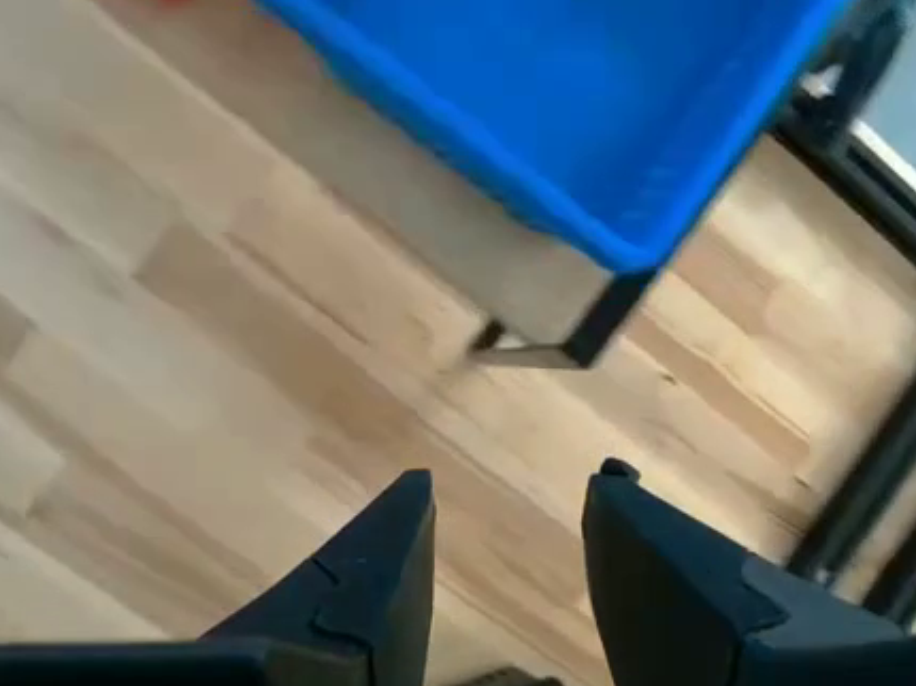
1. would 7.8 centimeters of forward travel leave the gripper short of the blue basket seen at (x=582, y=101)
yes
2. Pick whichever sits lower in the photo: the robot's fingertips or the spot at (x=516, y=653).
the spot at (x=516, y=653)
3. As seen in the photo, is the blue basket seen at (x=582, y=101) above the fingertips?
yes
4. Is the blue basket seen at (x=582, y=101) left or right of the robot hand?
right
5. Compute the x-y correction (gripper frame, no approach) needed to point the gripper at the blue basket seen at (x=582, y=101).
right: 3.1 centimeters, up: 6.1 centimeters
